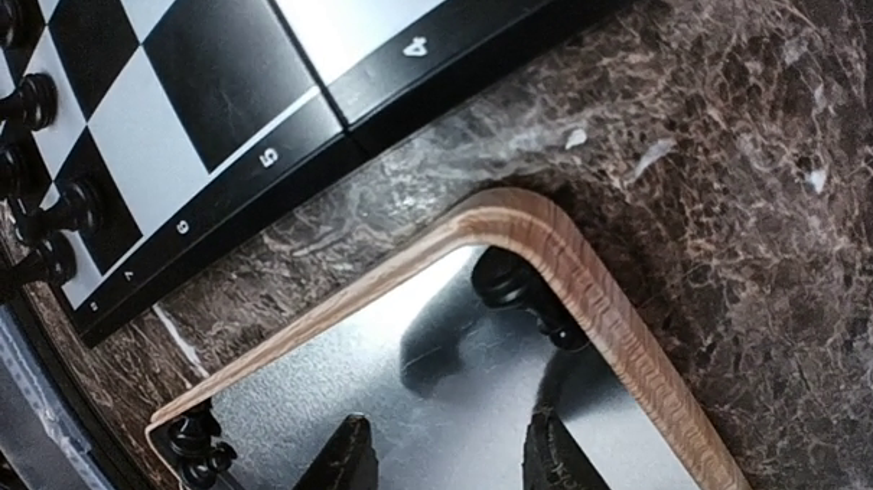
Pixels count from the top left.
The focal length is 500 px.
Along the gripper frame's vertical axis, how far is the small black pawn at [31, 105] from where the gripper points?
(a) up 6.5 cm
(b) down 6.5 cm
a
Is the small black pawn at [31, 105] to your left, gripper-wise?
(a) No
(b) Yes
b
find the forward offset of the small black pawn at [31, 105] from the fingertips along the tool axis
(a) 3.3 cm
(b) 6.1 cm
a
